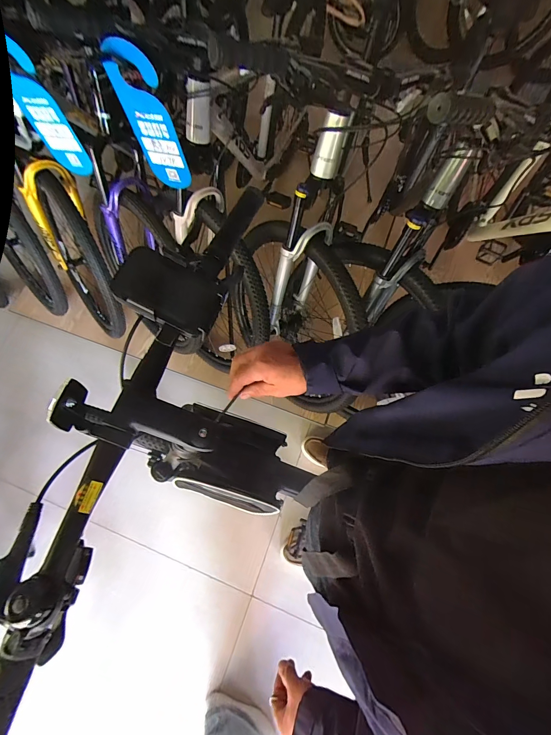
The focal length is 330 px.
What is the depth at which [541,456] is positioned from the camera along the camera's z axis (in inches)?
7.90

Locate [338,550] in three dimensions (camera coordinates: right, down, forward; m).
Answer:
(0.075, 0.218, 0.389)

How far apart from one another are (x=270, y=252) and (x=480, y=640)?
1.035 metres

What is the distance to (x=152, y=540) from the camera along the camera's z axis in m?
1.276

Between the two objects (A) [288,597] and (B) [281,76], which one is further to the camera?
(A) [288,597]

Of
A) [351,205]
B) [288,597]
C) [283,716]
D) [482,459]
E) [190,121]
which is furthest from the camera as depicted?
[351,205]

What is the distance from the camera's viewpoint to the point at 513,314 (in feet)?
1.049

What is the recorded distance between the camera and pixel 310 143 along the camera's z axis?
4.490 feet

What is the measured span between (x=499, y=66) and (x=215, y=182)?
186.2 centimetres

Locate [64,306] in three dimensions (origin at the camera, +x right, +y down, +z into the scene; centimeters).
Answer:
(-82.6, -24.0, 127.7)

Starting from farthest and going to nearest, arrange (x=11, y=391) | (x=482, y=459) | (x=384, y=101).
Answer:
(x=11, y=391), (x=384, y=101), (x=482, y=459)

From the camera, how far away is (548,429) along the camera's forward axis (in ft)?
0.629

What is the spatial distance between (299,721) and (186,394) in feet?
3.101

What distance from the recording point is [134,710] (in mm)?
1182

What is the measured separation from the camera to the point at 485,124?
447 mm

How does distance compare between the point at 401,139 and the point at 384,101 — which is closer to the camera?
the point at 384,101

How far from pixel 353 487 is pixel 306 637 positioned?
1077 millimetres

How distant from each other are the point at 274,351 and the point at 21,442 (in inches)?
59.75

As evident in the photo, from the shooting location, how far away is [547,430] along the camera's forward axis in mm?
192

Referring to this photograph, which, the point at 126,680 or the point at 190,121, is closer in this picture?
the point at 190,121

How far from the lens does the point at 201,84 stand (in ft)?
2.323

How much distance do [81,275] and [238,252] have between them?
0.840 meters

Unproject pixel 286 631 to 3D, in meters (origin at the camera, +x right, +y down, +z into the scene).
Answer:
(0.039, 0.940, 1.162)
